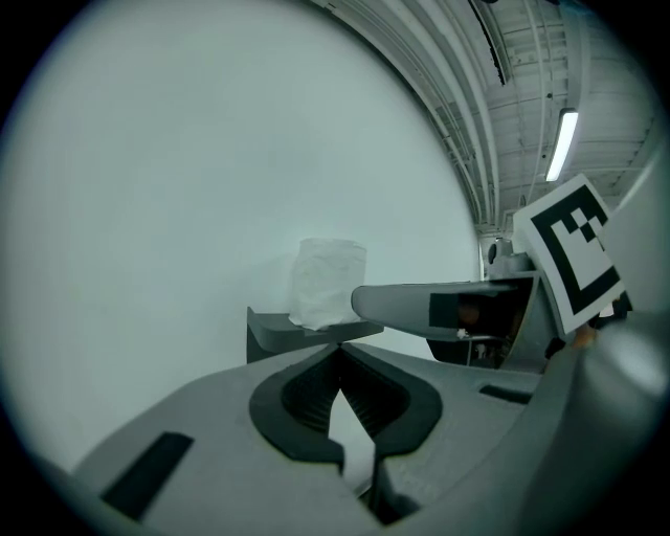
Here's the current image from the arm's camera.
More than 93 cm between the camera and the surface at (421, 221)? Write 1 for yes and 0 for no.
0
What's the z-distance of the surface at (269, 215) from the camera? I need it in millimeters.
211 mm
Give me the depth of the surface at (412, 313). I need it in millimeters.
87 mm
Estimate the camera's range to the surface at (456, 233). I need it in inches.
38.9 in
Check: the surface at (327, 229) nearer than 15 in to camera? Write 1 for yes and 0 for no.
1
